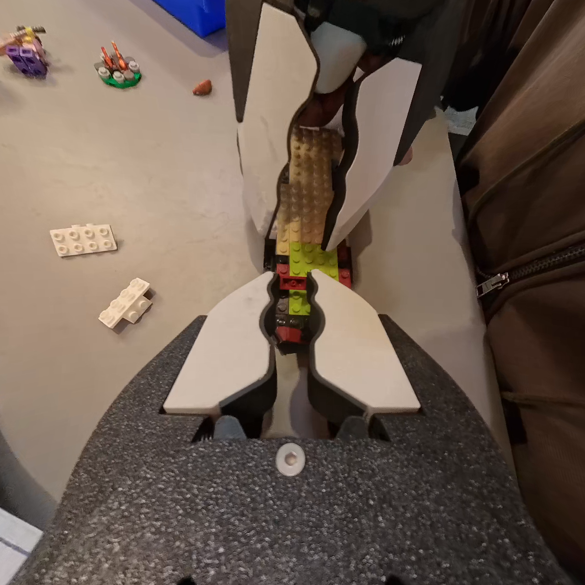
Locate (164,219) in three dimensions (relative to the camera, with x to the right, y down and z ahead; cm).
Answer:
(-9.2, -5.2, 17.5)

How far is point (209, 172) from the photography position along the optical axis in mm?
195

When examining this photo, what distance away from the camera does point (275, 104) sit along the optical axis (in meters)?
0.109

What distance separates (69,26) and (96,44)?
0.101ft

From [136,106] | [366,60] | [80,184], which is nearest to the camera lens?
[366,60]

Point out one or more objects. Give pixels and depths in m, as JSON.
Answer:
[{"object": "small dark red tile", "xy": [293, 283], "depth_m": 0.148}, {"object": "grey table", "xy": [141, 164], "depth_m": 0.186}, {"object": "small campfire build", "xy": [117, 68], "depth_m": 0.204}, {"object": "brick model", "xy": [312, 197], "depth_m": 0.175}]

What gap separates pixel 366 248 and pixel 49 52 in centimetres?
30.8

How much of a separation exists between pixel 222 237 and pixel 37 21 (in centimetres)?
26.0

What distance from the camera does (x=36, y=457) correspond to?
122 millimetres

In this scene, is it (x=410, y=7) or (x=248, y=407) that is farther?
(x=410, y=7)

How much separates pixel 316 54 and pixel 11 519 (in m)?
0.222

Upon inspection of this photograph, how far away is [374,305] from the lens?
0.601ft

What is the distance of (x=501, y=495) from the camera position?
48 mm

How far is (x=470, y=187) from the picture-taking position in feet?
0.761

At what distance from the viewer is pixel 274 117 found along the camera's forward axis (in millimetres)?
111

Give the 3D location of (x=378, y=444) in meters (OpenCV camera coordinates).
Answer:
(0.018, 0.032, 0.052)

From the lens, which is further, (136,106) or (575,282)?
(136,106)

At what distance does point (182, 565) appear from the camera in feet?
0.123
